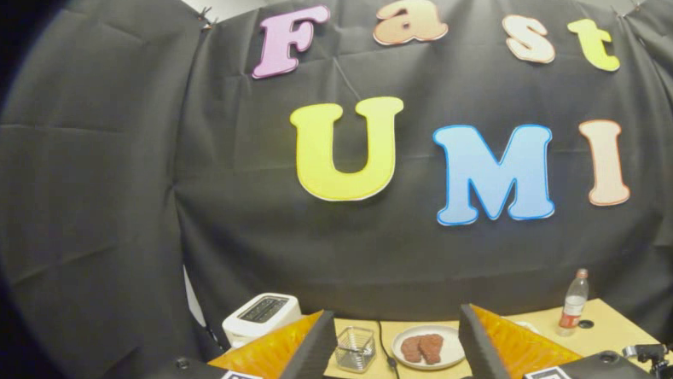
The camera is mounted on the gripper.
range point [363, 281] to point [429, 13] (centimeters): 111.2
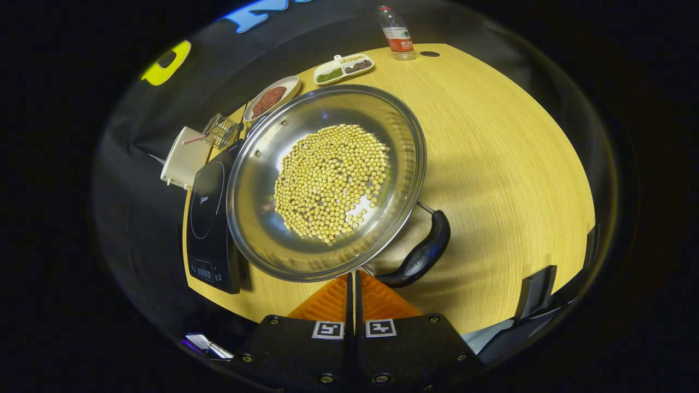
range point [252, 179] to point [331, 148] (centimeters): 13.6
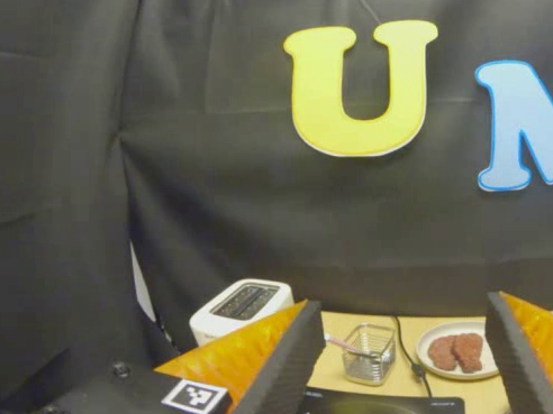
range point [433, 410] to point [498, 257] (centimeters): 47.5
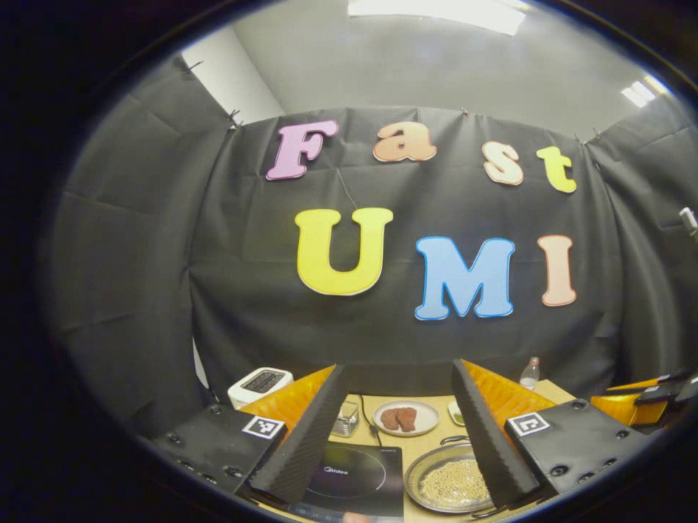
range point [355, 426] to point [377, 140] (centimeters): 123.7
